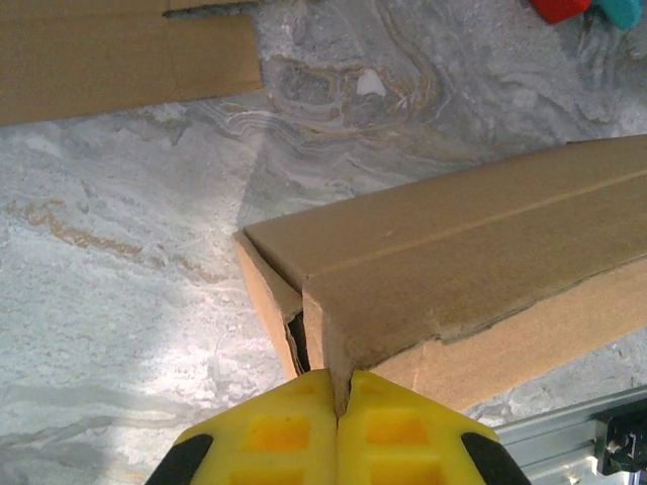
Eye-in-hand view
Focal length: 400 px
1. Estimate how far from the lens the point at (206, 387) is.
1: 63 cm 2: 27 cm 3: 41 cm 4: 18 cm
2
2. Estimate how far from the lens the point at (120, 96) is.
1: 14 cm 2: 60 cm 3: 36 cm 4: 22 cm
4
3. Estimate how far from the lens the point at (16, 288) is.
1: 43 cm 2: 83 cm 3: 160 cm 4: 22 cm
4
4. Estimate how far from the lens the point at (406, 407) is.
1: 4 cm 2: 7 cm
2
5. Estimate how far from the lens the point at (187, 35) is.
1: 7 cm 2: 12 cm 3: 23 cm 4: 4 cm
3
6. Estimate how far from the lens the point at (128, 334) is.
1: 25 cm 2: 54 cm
1
